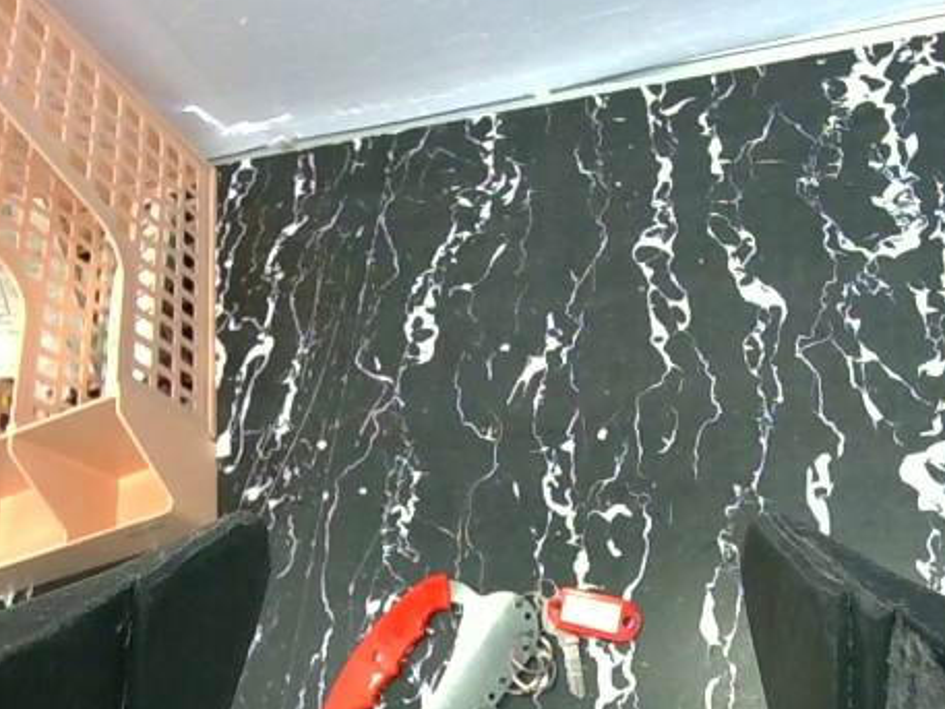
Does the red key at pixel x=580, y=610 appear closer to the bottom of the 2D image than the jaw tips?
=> Yes.
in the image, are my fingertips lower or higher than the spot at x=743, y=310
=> Lower.
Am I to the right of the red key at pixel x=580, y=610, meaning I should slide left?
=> No.
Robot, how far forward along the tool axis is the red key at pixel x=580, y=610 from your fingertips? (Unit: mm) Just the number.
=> 120
